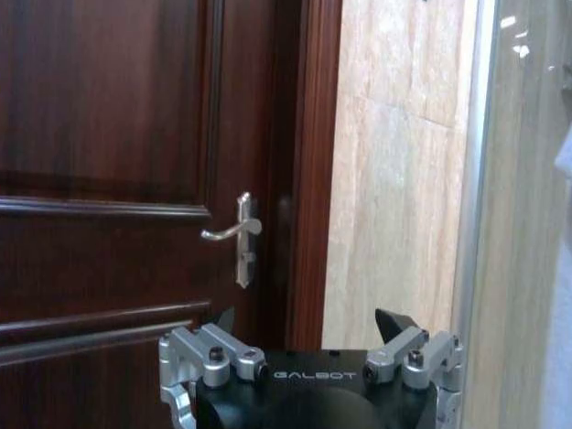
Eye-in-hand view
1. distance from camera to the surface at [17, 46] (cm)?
about 43.7 centimetres
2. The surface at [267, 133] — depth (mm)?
about 643 millimetres
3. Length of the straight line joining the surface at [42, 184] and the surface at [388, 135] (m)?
about 0.667 metres
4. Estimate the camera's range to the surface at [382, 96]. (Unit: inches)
about 26.6 inches
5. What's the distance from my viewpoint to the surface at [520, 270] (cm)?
about 76.6 centimetres
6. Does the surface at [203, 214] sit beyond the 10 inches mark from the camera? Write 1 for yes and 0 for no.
1
